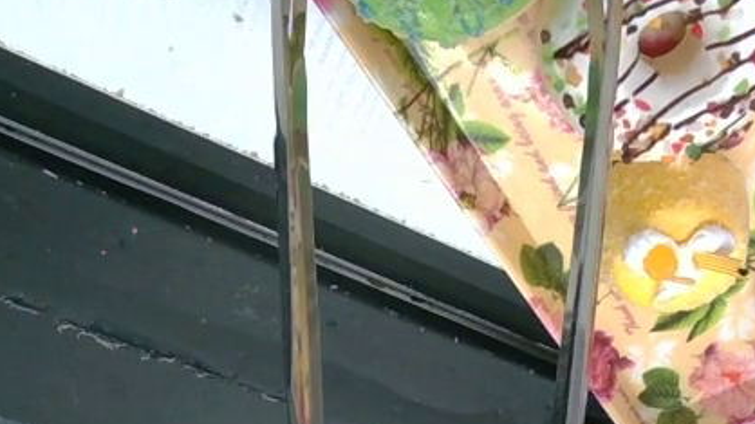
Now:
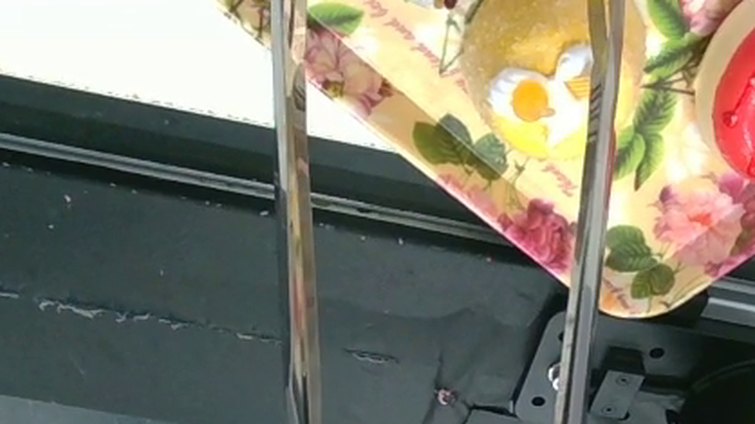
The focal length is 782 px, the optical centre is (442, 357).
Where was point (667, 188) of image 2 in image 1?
[713, 345]
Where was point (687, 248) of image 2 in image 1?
[713, 397]
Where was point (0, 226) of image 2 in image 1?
[47, 241]
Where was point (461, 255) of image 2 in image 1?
[507, 363]
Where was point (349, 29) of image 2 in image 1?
[491, 149]
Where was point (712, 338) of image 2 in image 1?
out of view
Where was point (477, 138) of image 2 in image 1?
[569, 268]
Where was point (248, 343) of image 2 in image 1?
[267, 404]
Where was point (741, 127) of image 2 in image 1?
out of view
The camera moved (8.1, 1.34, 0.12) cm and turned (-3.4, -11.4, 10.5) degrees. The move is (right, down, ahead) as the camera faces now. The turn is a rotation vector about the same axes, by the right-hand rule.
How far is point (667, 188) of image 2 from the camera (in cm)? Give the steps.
Same point in image 1: (713, 345)
Lens distortion: small
Corrected for the turn = (713, 345) rotated by (3.4, 11.4, -10.5) degrees = (892, 226)
Parallax in x = 892 - 667 = 225 px
Pixels from centre = 892 - 442 = 450 px
Depth = (focal length * move right - pixels from centre * move ahead) / parallax = (782 * 8.1 - 450 * 0.12) / 225 = (6334.2 - 54) / 225 = 6280.2 / 225 = 27.9 cm
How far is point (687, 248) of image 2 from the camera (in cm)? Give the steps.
Same point in image 1: (713, 397)
Lens distortion: small
Corrected for the turn = (713, 397) rotated by (3.4, 11.4, -10.5) degrees = (901, 282)
Parallax in x = 901 - 687 = 214 px
Pixels from centre = 901 - 442 = 459 px
Depth = (focal length * move right - pixels from centre * move ahead) / parallax = (782 * 8.1 - 459 * 0.12) / 214 = (6334.2 - 55.08) / 214 = 6279.12 / 214 = 29.3 cm
